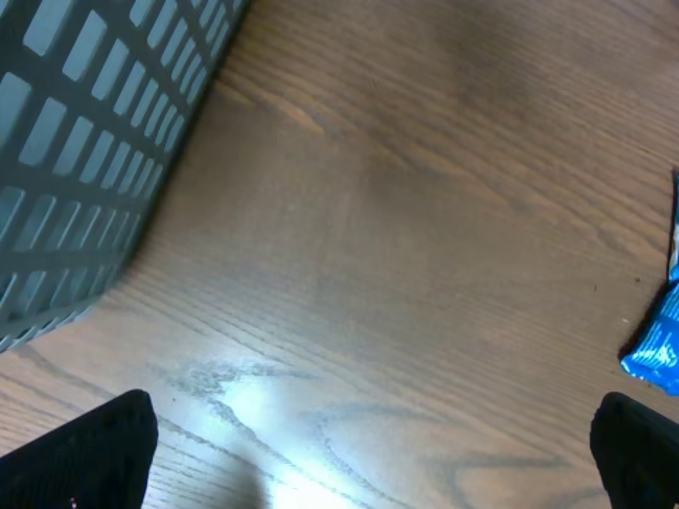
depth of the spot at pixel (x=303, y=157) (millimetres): 367
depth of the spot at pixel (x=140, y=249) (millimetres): 362
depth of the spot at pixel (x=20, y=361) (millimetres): 359
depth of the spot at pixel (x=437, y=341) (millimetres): 367
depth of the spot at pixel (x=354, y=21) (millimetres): 370
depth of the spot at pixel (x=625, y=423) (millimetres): 79
